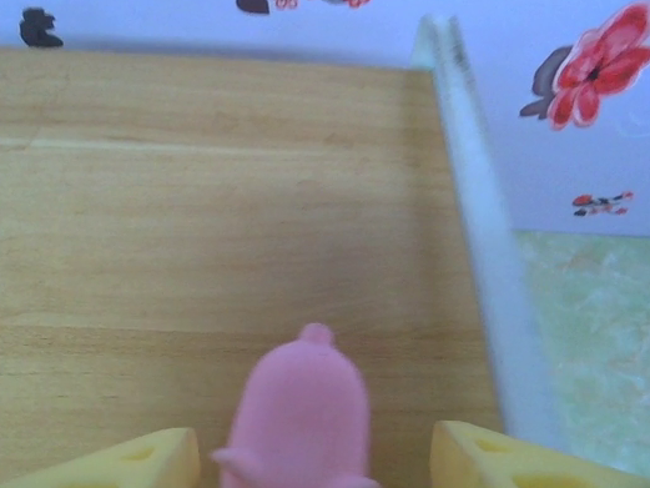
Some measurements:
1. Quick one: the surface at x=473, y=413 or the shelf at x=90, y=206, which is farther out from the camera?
the shelf at x=90, y=206
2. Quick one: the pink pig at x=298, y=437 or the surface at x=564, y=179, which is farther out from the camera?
the surface at x=564, y=179
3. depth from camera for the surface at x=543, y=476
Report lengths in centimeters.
about 7.0 cm
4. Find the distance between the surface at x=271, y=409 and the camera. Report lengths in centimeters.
about 9.8 cm
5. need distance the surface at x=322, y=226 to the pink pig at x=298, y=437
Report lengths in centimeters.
about 7.8 cm
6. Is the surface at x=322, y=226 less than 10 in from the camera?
yes
